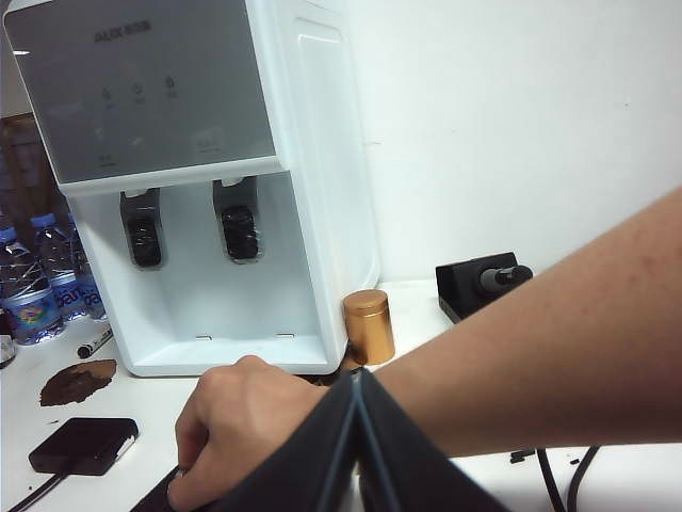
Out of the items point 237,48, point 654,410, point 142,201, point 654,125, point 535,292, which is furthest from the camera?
point 654,125

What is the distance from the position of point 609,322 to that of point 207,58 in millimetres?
336

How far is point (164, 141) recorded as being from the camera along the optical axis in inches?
16.07

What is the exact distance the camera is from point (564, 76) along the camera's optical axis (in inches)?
21.90

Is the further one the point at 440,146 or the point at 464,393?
the point at 440,146

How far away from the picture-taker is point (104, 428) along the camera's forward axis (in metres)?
0.428

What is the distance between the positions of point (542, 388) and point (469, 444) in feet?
0.152

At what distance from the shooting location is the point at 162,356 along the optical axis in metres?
0.544

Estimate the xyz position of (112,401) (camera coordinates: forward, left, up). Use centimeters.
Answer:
(50.6, 24.4, -15.2)

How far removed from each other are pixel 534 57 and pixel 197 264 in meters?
0.442

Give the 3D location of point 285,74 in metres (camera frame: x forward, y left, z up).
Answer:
(0.382, 0.049, 0.142)

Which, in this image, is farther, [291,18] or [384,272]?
[384,272]

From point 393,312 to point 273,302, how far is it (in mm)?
161

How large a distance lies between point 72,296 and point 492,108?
2.144ft

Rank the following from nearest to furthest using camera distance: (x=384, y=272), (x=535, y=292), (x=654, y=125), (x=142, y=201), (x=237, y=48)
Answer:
(x=535, y=292)
(x=237, y=48)
(x=142, y=201)
(x=654, y=125)
(x=384, y=272)

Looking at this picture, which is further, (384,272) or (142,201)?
(384,272)

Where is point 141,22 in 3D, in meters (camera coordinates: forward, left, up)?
(0.377, 0.160, 0.179)

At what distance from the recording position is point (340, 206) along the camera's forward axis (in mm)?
502

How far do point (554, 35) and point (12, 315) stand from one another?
2.598 ft

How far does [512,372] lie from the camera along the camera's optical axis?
0.185 m

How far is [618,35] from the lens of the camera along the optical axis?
0.531 m

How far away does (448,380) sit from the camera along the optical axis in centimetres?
20.4

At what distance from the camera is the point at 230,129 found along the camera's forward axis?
391 mm
